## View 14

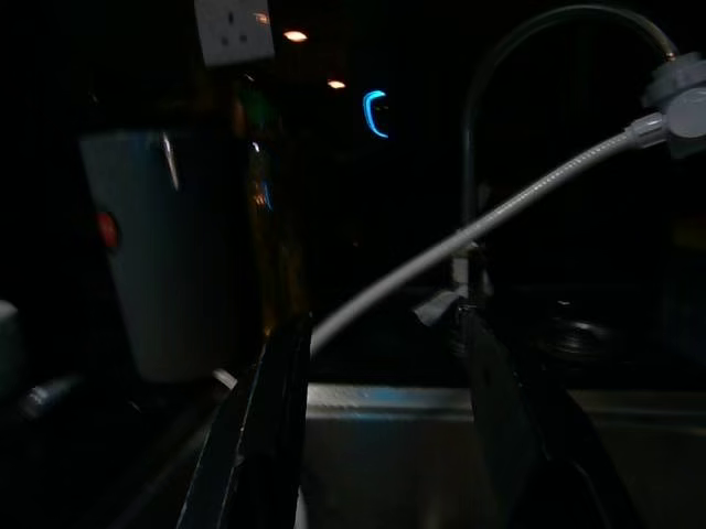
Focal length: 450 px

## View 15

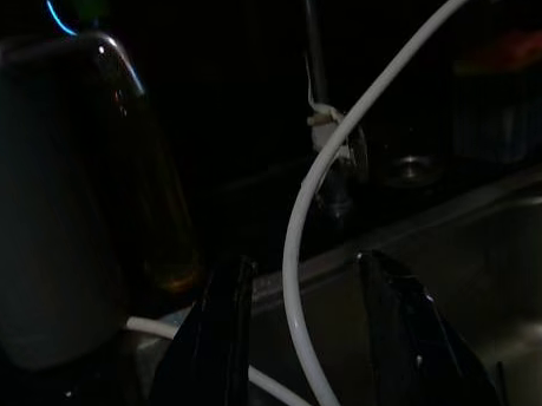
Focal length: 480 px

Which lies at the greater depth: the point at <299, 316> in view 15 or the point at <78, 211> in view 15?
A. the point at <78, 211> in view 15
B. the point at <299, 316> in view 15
A
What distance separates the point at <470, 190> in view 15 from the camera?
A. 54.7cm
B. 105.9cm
A
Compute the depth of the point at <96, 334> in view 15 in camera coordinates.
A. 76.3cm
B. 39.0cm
B
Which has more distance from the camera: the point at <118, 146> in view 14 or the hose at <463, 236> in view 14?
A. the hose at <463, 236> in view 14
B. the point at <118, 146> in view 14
B
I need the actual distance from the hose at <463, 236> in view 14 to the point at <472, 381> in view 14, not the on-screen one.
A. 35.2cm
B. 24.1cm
B
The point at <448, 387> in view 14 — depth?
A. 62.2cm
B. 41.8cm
B
